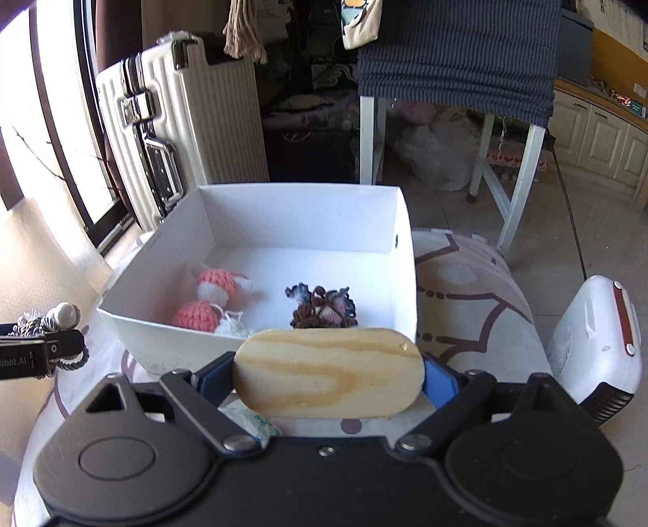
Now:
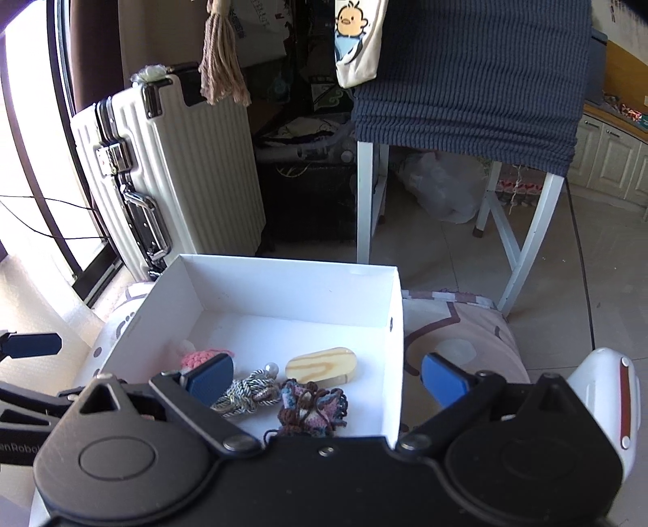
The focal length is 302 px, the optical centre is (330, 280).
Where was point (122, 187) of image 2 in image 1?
[143, 134]
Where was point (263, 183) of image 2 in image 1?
[269, 147]
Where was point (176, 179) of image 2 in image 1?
[197, 127]
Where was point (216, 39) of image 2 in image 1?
[242, 4]
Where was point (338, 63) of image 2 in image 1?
[346, 27]
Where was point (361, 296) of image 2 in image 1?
[367, 218]
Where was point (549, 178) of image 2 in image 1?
[532, 129]
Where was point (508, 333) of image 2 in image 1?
[504, 264]
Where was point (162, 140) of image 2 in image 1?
[187, 90]
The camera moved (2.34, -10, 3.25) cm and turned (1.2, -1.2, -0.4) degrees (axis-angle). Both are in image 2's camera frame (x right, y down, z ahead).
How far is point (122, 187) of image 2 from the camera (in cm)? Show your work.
Match in image 1: (143, 134)
Lens distortion: too large to triangulate
Depth ≈ 40.1 cm
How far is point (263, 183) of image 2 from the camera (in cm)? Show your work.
Match in image 1: (269, 147)
Lens distortion: too large to triangulate
Depth ≈ 76.0 cm
